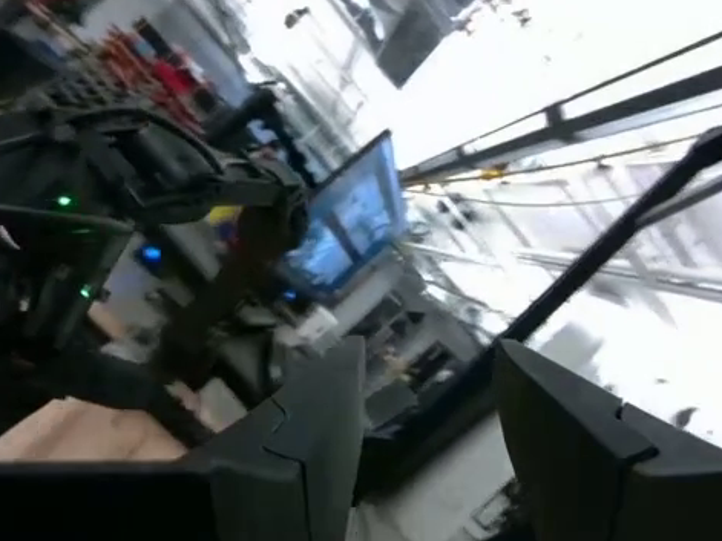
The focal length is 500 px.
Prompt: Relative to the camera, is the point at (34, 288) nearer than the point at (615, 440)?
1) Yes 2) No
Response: 2

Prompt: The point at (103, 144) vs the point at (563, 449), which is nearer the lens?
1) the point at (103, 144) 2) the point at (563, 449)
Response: 2

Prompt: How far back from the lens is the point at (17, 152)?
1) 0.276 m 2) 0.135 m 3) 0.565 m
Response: 1

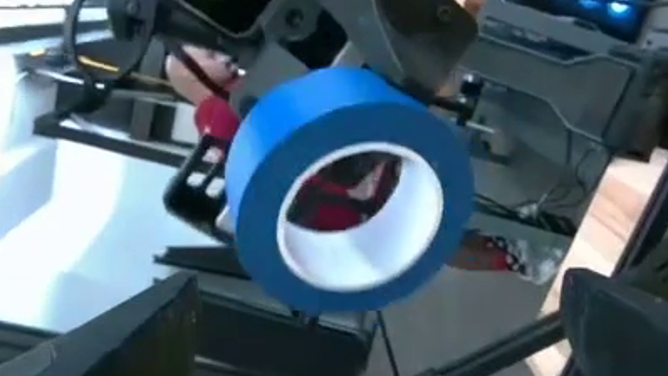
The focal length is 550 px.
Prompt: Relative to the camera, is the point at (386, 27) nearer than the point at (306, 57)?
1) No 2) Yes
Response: 2

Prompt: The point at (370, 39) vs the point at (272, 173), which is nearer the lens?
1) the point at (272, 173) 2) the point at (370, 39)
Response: 1

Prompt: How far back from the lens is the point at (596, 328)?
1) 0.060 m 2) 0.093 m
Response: 2

